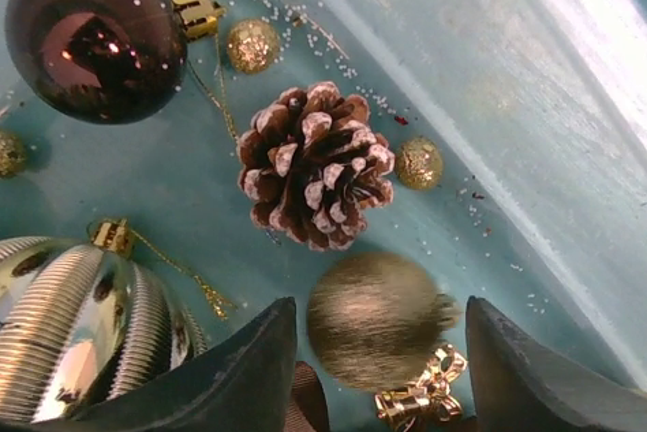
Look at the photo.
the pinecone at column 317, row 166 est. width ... 0.035 m.
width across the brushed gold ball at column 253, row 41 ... 0.013 m.
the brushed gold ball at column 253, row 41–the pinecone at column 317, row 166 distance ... 0.039 m.
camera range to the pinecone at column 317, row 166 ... 0.123 m.
